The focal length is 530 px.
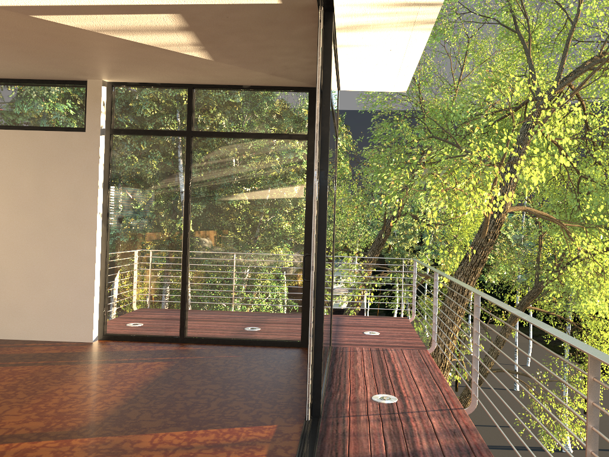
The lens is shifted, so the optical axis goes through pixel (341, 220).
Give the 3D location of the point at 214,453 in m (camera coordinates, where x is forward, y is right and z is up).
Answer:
(2.66, -0.64, -1.18)

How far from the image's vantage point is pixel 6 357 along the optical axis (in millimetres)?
4329

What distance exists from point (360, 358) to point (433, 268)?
1.25 meters

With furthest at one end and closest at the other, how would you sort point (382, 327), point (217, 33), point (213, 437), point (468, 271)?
point (468, 271) → point (382, 327) → point (217, 33) → point (213, 437)

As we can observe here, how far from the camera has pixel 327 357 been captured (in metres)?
4.21

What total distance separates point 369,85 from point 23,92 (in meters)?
3.34

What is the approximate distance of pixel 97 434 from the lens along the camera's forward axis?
2.84 metres

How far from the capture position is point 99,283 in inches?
198

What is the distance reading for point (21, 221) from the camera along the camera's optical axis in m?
4.96

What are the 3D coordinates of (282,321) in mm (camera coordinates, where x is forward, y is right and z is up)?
(5020, -560, -958)

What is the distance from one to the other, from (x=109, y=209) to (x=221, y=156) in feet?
3.94

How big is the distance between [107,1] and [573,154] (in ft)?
16.8

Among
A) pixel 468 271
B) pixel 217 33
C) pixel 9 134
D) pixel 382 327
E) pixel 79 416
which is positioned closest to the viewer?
pixel 79 416

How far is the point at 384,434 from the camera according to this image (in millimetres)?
2959

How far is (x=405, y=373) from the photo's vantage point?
419 cm

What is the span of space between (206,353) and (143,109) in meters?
2.39

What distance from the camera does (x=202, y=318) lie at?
503 cm

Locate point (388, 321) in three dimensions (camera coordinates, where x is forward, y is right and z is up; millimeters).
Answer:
(6485, 576, -1245)

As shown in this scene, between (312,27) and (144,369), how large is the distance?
2854 mm

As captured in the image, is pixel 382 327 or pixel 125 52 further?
pixel 382 327

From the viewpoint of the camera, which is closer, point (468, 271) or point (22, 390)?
point (22, 390)

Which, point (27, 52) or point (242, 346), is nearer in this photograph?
point (27, 52)

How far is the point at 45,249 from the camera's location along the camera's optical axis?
4.95m
